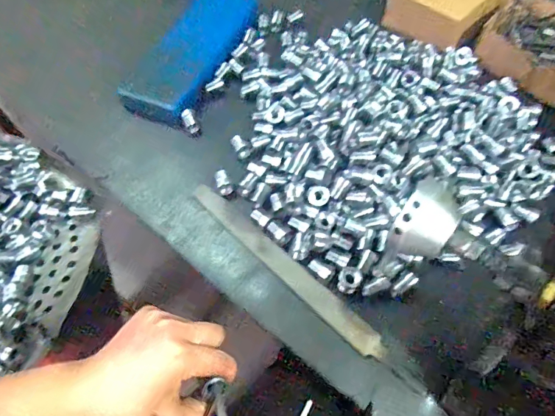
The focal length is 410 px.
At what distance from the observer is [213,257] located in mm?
431

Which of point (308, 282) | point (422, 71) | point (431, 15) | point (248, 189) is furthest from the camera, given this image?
point (431, 15)

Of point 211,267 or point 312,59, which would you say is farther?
point 312,59

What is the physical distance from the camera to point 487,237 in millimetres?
420

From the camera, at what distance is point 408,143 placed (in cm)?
46.4

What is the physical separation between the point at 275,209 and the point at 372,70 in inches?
9.49

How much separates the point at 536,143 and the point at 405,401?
33.8 cm

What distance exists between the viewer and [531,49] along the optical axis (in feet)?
1.812

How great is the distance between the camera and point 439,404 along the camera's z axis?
0.353 m

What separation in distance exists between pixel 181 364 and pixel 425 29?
54.7 centimetres

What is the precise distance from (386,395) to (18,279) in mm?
406

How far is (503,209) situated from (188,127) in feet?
1.214

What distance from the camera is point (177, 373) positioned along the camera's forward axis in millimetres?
279

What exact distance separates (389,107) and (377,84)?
0.063m

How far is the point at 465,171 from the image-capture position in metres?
0.440

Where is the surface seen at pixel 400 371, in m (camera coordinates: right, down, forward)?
(0.110, 0.146, 0.366)

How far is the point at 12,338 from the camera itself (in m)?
0.405

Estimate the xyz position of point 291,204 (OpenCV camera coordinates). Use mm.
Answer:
(14, -3, 428)

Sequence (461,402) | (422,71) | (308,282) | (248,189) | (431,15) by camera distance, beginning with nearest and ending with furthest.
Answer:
1. (461,402)
2. (308,282)
3. (248,189)
4. (422,71)
5. (431,15)

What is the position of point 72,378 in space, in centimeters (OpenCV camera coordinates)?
(-14.0, 11.7, 28.0)

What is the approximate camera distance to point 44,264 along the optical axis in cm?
48.3

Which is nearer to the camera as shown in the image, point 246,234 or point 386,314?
point 386,314

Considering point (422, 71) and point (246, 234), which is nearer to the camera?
point (246, 234)
